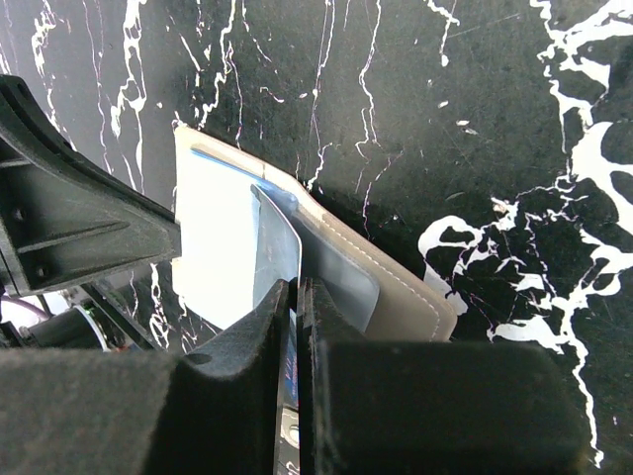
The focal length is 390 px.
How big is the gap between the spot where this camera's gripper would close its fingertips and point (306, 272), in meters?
0.009

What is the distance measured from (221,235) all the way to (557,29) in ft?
0.492

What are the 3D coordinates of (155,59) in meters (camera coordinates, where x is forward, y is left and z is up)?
(0.192, 0.080, 0.090)

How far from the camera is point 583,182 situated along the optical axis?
97 mm

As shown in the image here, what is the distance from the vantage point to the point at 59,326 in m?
0.367

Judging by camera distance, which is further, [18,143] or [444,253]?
[18,143]

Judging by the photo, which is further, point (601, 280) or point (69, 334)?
point (69, 334)

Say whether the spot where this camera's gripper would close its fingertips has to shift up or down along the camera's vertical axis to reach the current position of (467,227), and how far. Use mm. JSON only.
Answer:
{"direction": "up", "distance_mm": 21}

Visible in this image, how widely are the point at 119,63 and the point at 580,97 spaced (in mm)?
221

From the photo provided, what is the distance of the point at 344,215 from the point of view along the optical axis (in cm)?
15.0

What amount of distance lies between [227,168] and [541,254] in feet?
0.412

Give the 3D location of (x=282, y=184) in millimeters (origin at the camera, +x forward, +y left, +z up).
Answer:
(162, 14, 23)

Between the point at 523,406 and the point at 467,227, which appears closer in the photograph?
the point at 523,406

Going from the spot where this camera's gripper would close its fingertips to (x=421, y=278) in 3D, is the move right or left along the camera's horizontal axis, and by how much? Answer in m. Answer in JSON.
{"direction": "right", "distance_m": 0.045}

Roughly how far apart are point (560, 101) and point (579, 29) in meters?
0.015

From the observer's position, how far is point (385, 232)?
5.52 inches

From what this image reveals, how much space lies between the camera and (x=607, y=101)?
0.088 m

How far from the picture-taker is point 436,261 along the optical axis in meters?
0.131

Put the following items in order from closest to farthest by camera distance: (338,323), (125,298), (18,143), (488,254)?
(338,323), (488,254), (18,143), (125,298)

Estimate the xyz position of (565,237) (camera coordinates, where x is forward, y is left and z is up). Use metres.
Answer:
(0.104, -0.067, 0.001)

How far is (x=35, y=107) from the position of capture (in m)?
0.196

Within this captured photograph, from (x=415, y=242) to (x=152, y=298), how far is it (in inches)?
9.45

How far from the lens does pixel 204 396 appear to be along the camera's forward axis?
0.044 m

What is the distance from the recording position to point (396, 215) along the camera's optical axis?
13.5cm

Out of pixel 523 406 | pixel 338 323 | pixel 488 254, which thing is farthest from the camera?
pixel 488 254

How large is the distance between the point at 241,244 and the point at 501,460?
162 millimetres

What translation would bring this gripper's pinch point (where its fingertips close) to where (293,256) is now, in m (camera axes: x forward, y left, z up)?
(0.005, 0.001, 0.011)
